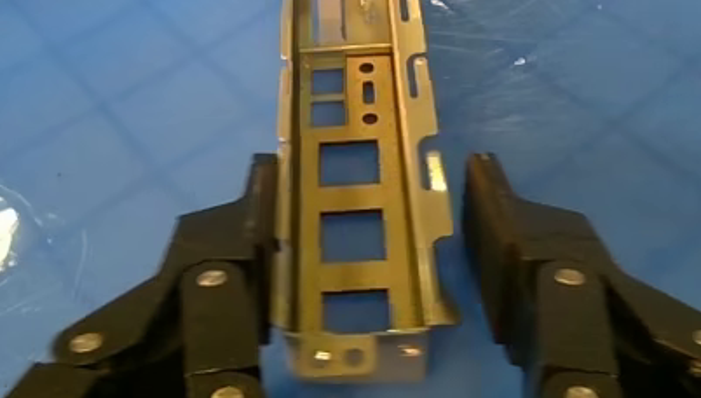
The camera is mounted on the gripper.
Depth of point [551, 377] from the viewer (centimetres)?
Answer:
Somewhere near 9.8 cm.
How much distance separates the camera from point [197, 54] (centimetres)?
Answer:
Depth: 21.9 cm.
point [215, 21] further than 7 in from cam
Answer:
Yes.
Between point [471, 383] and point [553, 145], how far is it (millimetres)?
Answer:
approx 67 mm
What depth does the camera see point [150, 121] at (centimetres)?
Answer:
It's roughly 20.5 cm from the lens.
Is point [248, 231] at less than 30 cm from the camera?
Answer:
Yes.
